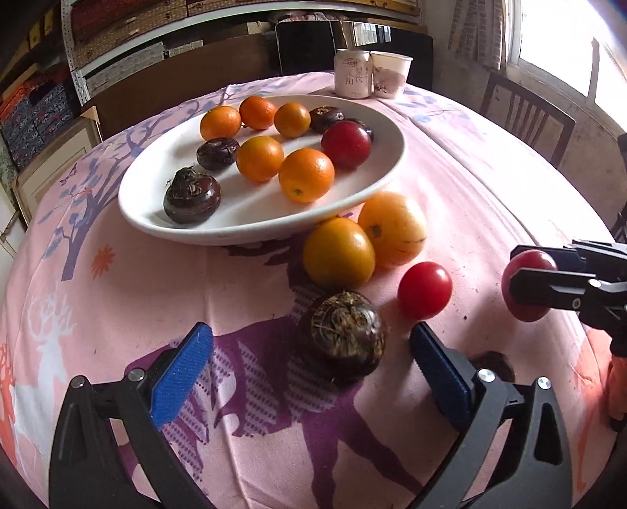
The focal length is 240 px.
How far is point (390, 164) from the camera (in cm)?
15.2
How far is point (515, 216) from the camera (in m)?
0.16
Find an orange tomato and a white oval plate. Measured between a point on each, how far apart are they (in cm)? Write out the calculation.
Orange tomato: pixel (339, 253), depth: about 11.0 cm
White oval plate: pixel (376, 185), depth: about 12.4 cm
Gap across the image: about 4.4 cm
Depth gap = 12.4 - 11.0 = 1.4 cm
Distance = sqrt(gap across the image^2 + depth gap^2) = sqrt(4.4^2 + 1.4^2) = 4.6 cm
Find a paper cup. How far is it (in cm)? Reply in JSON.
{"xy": [391, 74], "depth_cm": 29.8}
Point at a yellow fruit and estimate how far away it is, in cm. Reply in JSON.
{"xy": [392, 229], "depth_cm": 11.6}
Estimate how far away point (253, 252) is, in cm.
14.9
